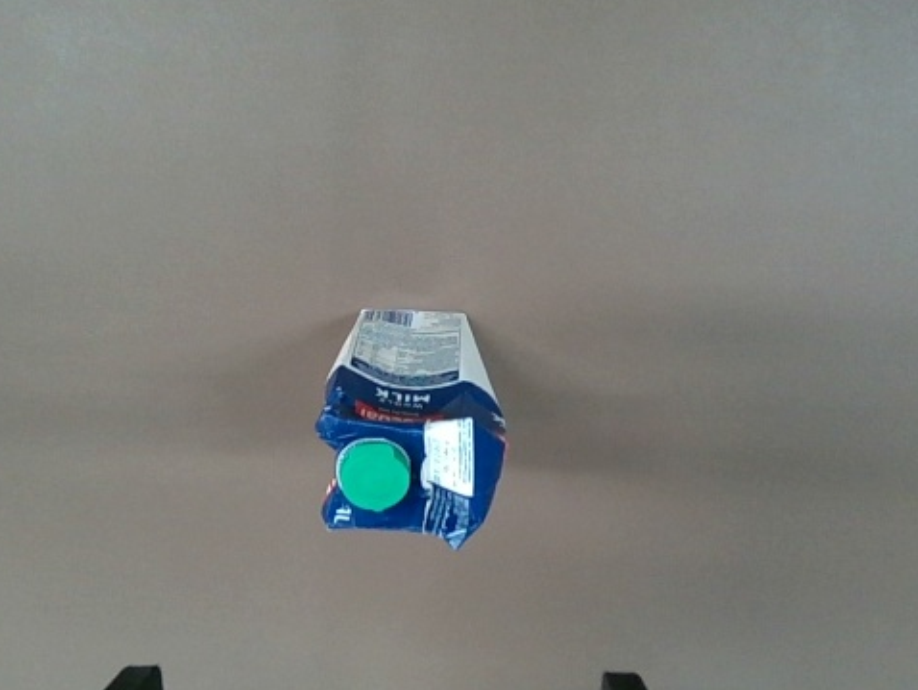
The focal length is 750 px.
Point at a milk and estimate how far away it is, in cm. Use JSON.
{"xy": [406, 446], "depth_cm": 32.8}
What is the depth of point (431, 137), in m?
0.460
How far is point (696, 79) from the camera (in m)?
0.448
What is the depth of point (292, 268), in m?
0.488
